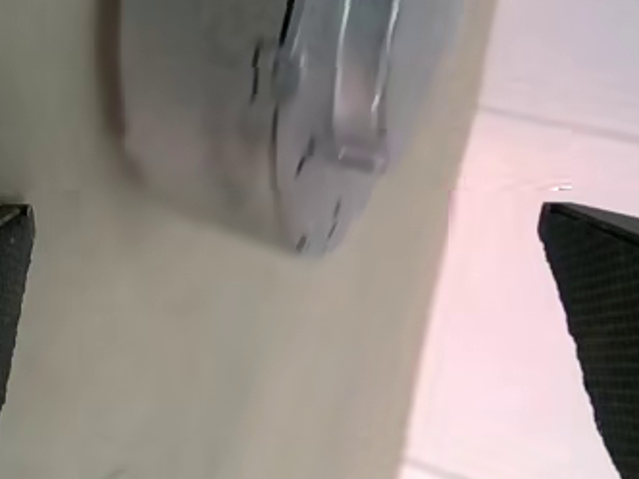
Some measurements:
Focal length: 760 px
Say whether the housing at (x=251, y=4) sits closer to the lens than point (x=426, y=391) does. yep
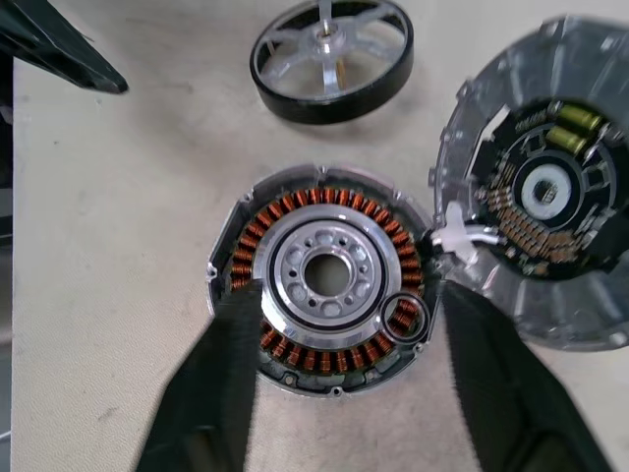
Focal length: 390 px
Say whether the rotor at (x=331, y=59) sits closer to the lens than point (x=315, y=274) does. nope
